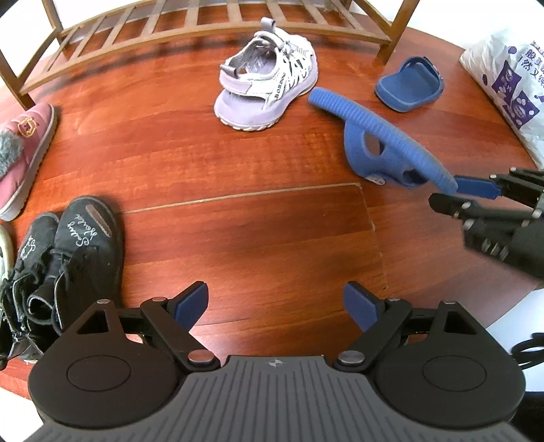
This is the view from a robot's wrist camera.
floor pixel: column 238, row 163
